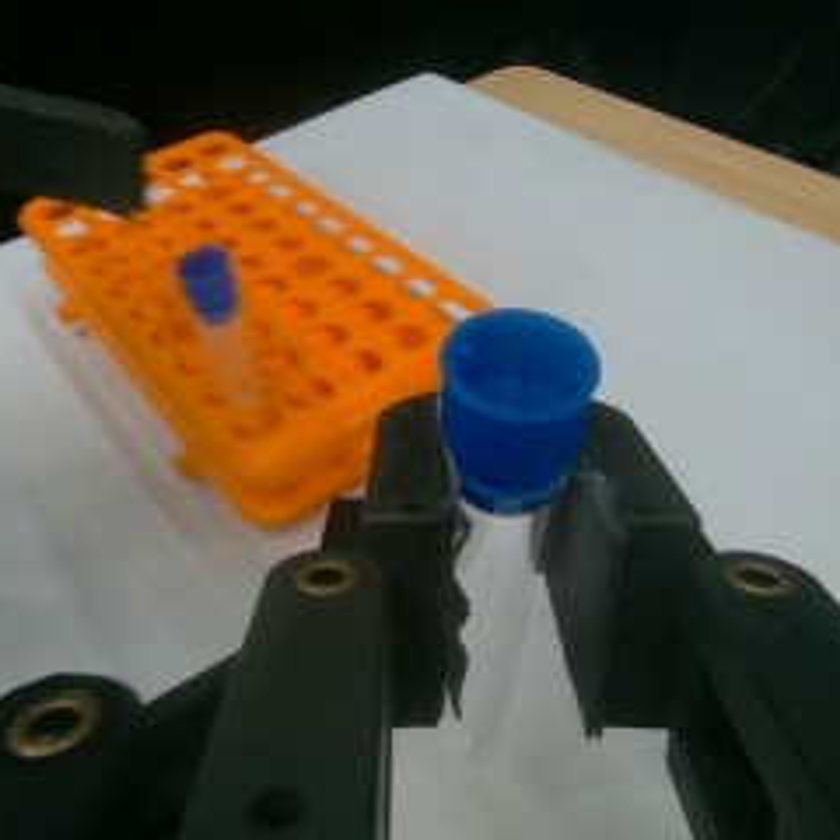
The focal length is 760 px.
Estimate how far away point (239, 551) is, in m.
0.29
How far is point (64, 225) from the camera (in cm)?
37.7
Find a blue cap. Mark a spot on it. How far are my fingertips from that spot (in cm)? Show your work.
Where the fingertips would meet: at (482, 463), depth ≈ 11.2 cm
Blue cap: at (204, 271), depth ≈ 21.5 cm
Ahead = object depth - fingertip depth = 21.5 - 11.2 = 10.3 cm
Right of the fingertips ≈ -7.0 cm
Down from the fingertips ≈ -4.8 cm
Distance = √(ahead² + right² + down²) = √(10.3² + (-7.0)² + (-4.8)²) = 13.3 cm
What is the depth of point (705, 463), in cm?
30.2
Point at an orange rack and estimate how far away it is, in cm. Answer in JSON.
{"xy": [355, 306], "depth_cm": 31.3}
